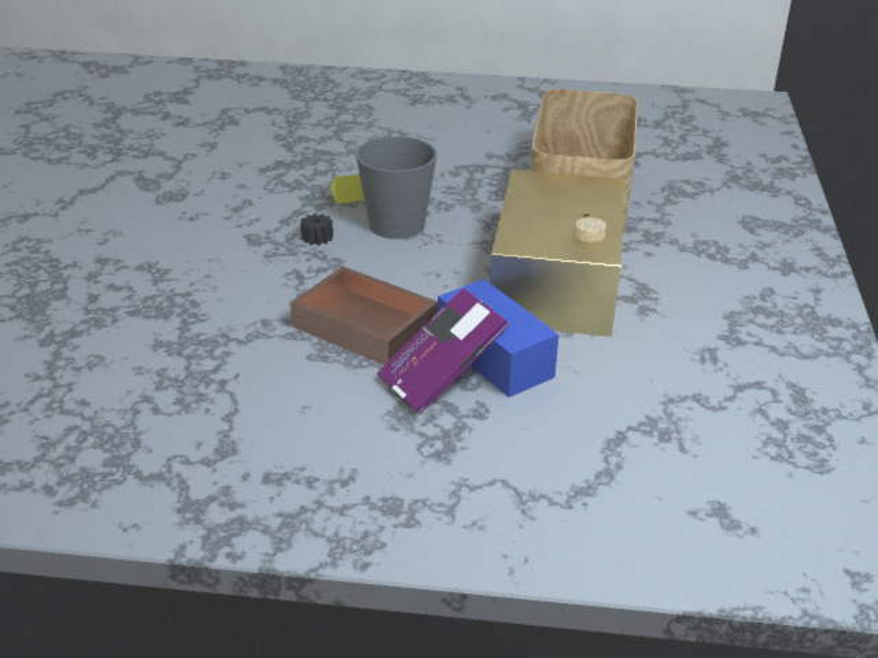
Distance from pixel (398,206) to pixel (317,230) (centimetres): 9
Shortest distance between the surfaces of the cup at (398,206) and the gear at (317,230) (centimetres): 4
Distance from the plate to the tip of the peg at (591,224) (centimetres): 1
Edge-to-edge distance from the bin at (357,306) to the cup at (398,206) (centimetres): 10
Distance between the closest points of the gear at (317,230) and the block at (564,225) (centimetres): 18
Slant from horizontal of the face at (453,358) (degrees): 31
